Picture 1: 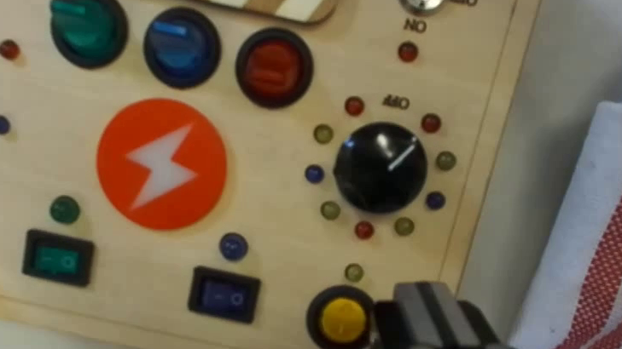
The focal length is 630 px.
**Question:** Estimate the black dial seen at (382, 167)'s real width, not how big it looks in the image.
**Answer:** Somewhere near 26 mm.

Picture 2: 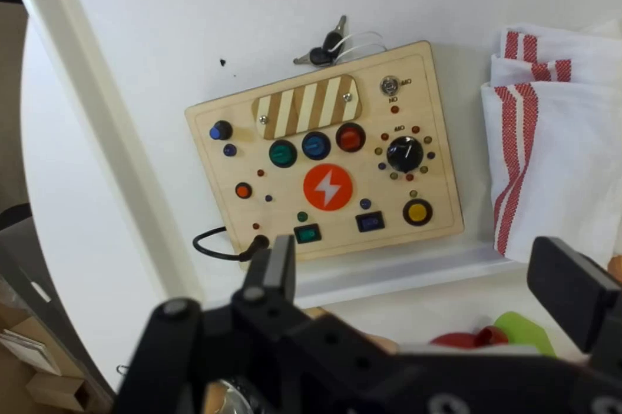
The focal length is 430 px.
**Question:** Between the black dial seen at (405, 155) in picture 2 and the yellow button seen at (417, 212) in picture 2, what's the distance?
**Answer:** ~51 mm

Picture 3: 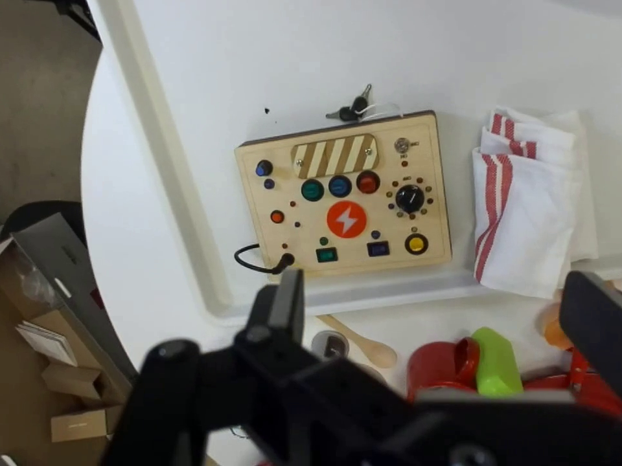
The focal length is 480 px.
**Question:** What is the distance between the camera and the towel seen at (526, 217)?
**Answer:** I'd say 410 mm.

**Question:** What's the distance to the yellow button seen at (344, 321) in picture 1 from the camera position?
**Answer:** Maybe 195 mm.

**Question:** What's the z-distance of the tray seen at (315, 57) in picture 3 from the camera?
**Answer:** It's roughly 445 mm from the lens.

